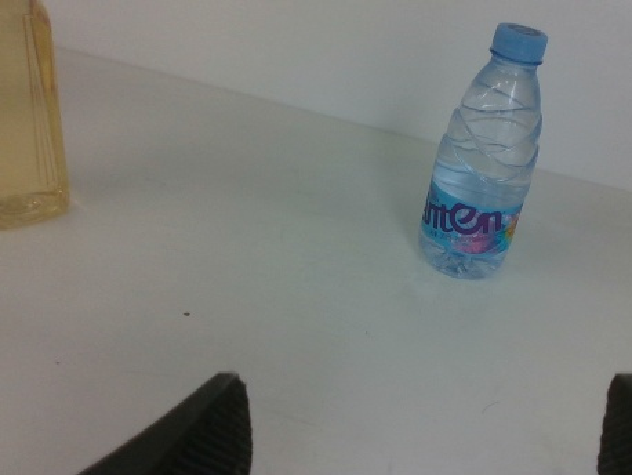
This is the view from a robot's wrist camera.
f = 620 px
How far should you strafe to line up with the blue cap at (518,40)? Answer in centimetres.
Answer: 6.1 centimetres right
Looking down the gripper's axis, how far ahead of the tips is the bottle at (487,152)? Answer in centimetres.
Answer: around 27.7 centimetres
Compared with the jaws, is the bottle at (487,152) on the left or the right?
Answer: right
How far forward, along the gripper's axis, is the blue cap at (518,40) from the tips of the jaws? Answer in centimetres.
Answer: around 27.5 centimetres
